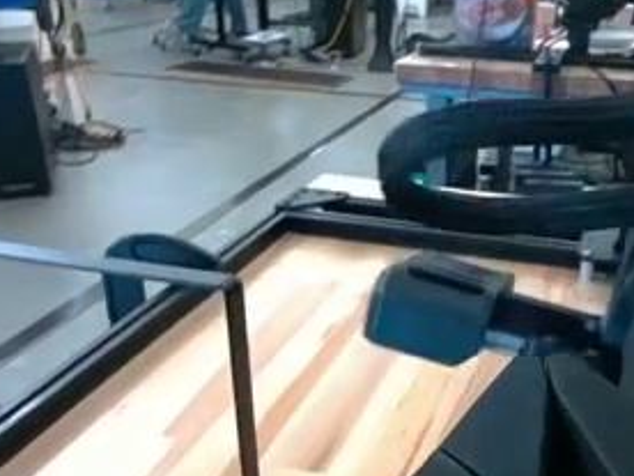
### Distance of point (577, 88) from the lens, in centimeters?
approximately 159.0 centimeters

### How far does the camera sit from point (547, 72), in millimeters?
approximately 1616 millimeters

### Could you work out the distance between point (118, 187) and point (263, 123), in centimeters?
approximately 120.5 centimeters

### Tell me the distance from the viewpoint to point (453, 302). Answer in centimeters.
approximately 18.8 centimeters

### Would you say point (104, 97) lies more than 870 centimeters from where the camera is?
no

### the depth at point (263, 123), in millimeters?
approximately 4679 millimeters

